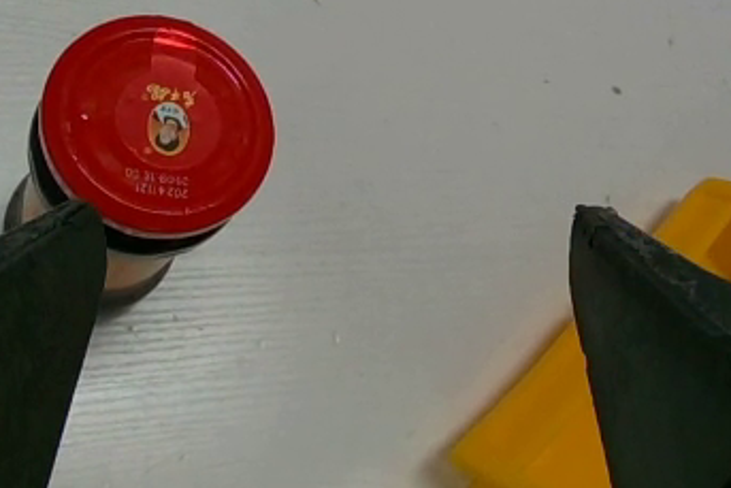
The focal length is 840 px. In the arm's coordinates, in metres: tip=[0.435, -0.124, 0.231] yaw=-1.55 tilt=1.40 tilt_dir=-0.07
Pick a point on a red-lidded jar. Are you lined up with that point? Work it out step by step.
Red-lidded jar: at (154, 128)
Where the gripper would land, going straight down: (94, 406)
Offset right in the image ~ -0.018 m, after correcting for the viewing angle (in raw pixels, the point is right of the landing spot)
Offset up in the image ~ 0.052 m
Image right, in the arm's axes = (cos(yaw), sin(yaw)) = (cos(-1.55), sin(-1.55)) = (0.021, -1.000)
Image up, in the arm's axes = (-sin(yaw), cos(yaw)) = (1.000, 0.021)
Move = offset right * image right + offset up * image up = -0.018 * (0.021, -1.000) + 0.052 * (1.000, 0.021) = (0.052, 0.019) m
New position = tip + move = (0.435, -0.124) + (0.052, 0.019) = (0.487, -0.105) m
Distance to move = sqrt(0.052**2 + 0.019**2) = 0.055 m
Lined up (within 0.02 m)? 0.055 >= 0.02, so no
